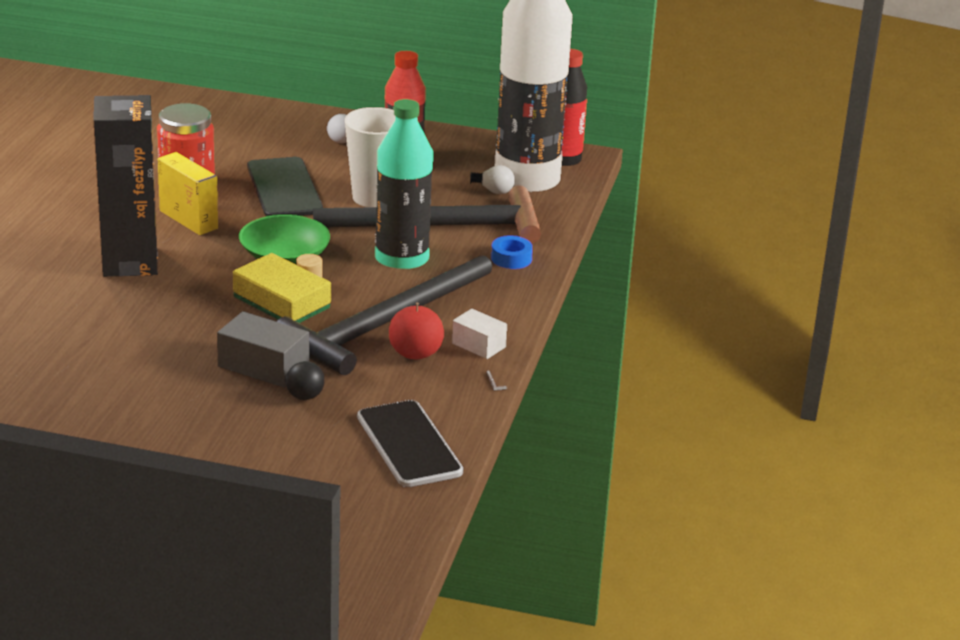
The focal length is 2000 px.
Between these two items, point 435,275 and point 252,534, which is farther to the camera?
point 435,275

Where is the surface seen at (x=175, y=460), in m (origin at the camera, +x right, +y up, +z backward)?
(-0.223, -0.103, -1.464)

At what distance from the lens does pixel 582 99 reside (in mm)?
2674

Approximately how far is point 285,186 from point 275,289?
0.318 m

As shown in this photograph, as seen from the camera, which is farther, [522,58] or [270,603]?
[522,58]

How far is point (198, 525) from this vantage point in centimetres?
147.2

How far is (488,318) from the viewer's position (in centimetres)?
229.7

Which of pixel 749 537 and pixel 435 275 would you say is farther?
pixel 749 537

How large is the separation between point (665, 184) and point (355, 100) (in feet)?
6.297

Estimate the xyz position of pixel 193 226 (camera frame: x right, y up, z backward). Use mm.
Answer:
(-359, 117, -2503)

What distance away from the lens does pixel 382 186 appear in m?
2.407

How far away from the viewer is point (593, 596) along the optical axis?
331.7cm

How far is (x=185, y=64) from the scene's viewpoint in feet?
9.868

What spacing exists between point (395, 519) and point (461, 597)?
1.405 metres

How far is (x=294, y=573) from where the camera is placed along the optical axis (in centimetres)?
147.2

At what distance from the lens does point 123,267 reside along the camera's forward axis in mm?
2397

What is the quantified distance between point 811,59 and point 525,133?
303.5 centimetres

